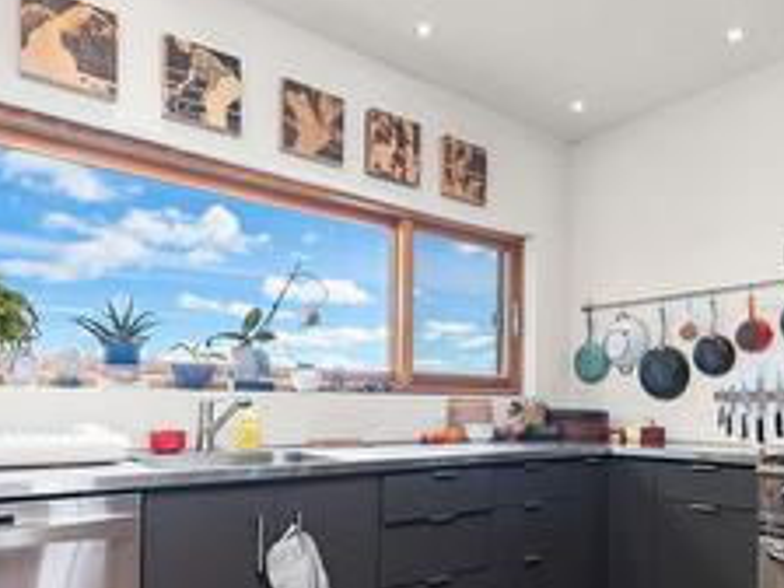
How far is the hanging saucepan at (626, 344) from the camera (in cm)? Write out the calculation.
Opposite edges: (626, 312), (626, 376)
Real size ≈ 31.7 cm
Size in pixels = 376 - 312 = 64 px
Focal length ≈ 710 px
Distance from the camera = focal length × real size / size in pixels = 710 × 31.7 / 64 = 351.7 cm
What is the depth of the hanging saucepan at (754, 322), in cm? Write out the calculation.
Opposite edges: (752, 294), (752, 354)
Real size ≈ 25.2 cm
Size in pixels = 354 - 294 = 60 px
Distance from the camera = focal length × real size / size in pixels = 710 × 25.2 / 60 = 298.2 cm
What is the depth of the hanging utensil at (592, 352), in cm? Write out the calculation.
Opposite edges: (584, 312), (610, 373)
Real size ≈ 34.0 cm
Size in pixels = √((610 - 584)² + (373 - 312)²) = 66 px
Distance from the camera = focal length × real size / size in pixels = 710 × 34.0 / 66 = 365.8 cm
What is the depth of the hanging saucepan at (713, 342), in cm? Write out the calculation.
Opposite edges: (718, 297), (694, 367)
Real size ≈ 32.5 cm
Size in pixels = √((718 - 694)² + (367 - 297)²) = 74 px
Distance from the camera = focal length × real size / size in pixels = 710 × 32.5 / 74 = 311.8 cm
